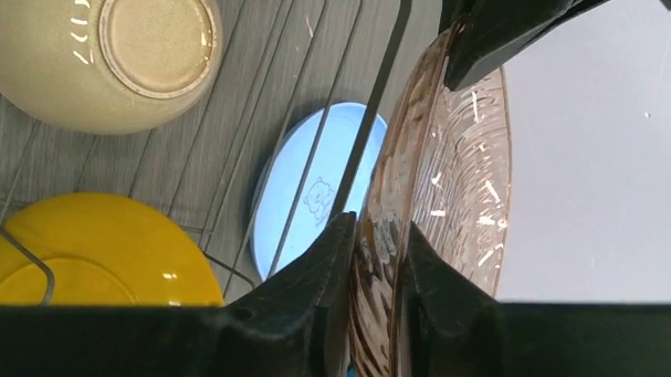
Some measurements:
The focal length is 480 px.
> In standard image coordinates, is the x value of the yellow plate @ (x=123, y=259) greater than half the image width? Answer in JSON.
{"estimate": "no"}
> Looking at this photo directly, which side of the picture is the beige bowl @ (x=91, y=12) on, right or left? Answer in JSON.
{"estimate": "left"}
